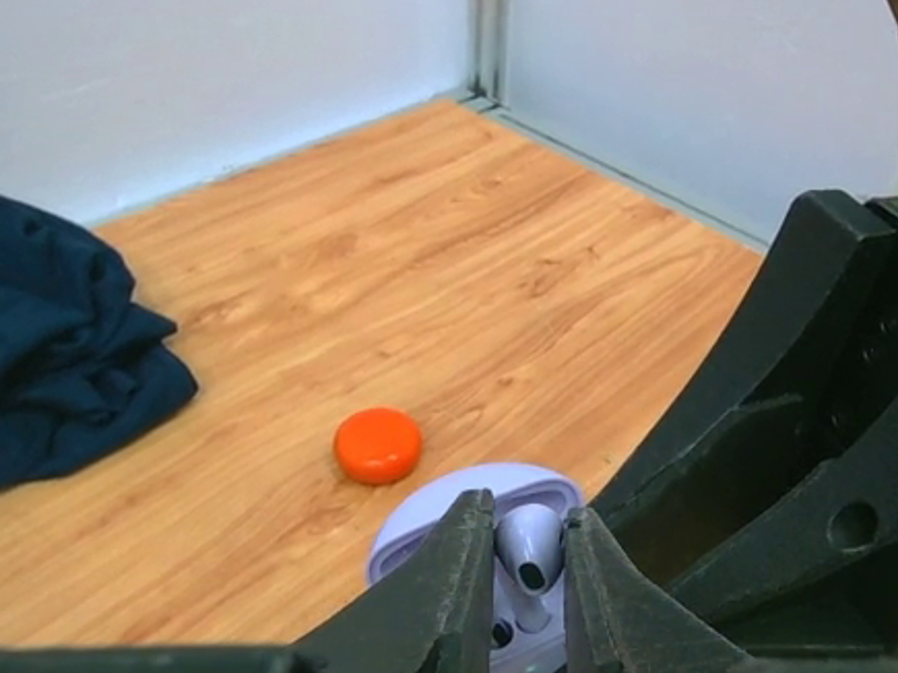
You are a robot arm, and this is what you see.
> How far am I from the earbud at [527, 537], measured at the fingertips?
roughly 12 millimetres
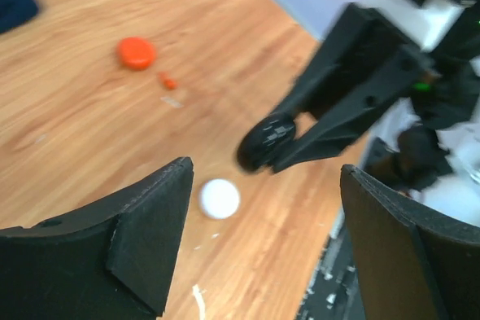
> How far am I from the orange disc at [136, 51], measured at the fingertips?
roughly 345 millimetres
